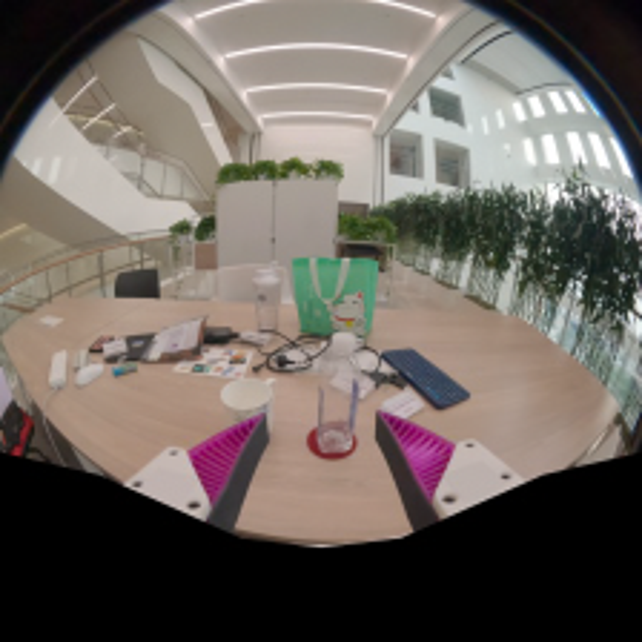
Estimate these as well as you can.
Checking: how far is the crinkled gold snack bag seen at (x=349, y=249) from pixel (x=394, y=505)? Not in this picture
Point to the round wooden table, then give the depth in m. (x=502, y=368), 0.65 m
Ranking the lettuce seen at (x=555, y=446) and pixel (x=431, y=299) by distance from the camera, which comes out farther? No lettuce visible
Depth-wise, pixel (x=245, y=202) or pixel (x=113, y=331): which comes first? Pixel (x=113, y=331)
